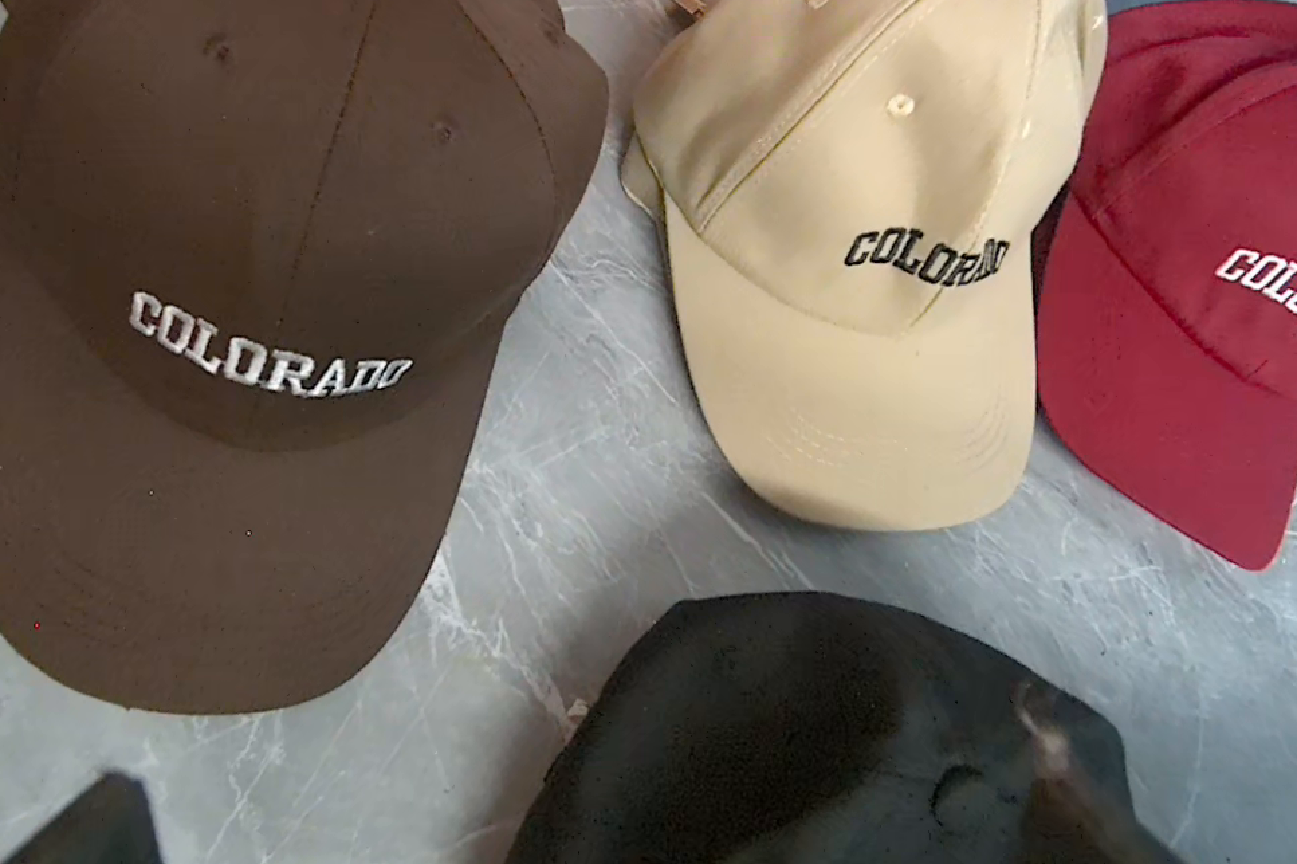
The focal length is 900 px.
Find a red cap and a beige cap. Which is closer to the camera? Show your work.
Red cap: at (1261, 234), depth ≈ 39.1 cm
Beige cap: at (851, 154), depth ≈ 32.7 cm
Comparison: 32.7 < 39.1
Closer to the camera: beige cap
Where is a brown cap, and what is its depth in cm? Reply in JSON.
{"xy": [287, 105], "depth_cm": 22.5}
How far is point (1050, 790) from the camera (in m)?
0.09
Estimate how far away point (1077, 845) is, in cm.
8.8
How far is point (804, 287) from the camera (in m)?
0.36
